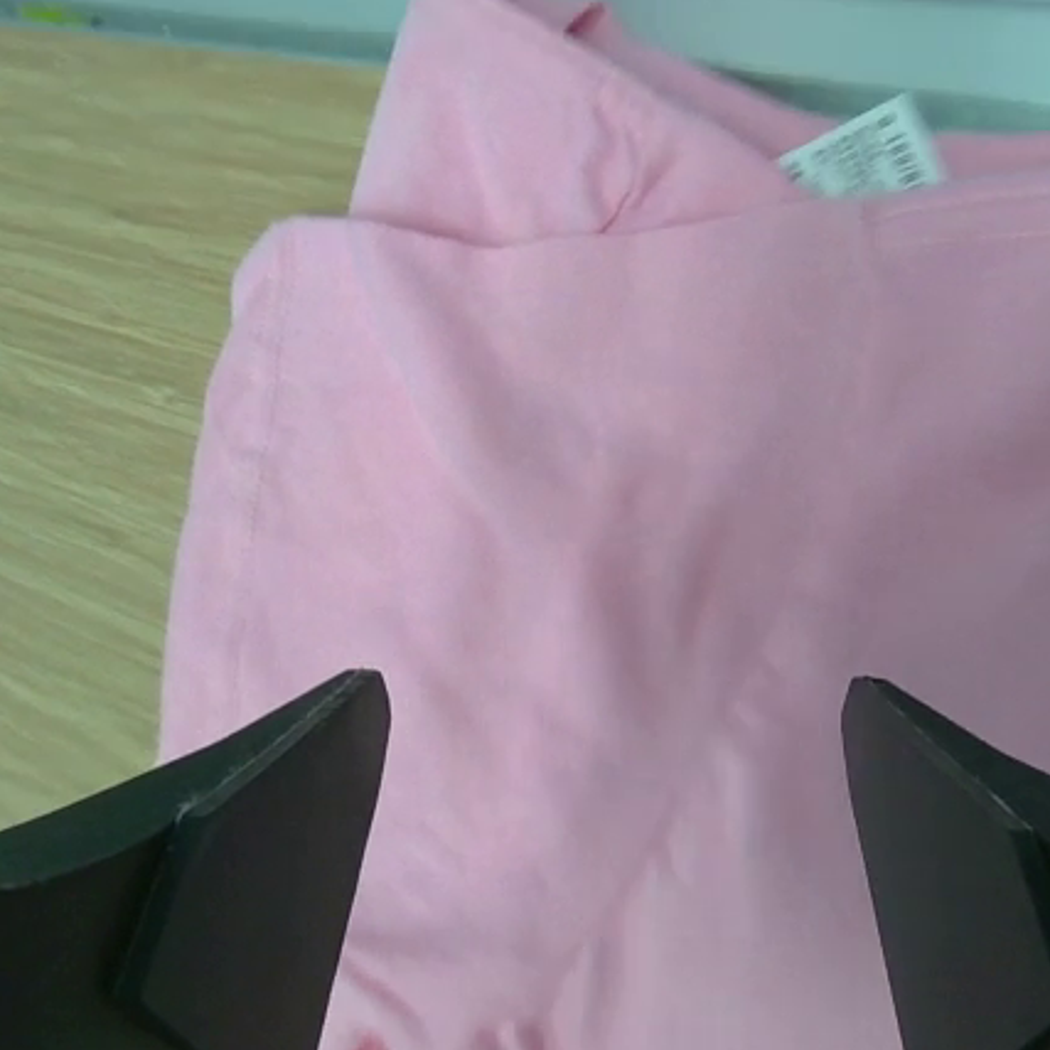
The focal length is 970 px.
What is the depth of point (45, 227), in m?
0.31
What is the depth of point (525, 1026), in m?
0.23
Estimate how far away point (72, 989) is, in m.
0.07
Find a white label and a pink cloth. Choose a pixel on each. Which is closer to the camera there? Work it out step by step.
White label: pixel (881, 151), depth ≈ 20.6 cm
Pink cloth: pixel (613, 441), depth ≈ 22.7 cm
Depths: 20.6 < 22.7
Answer: white label
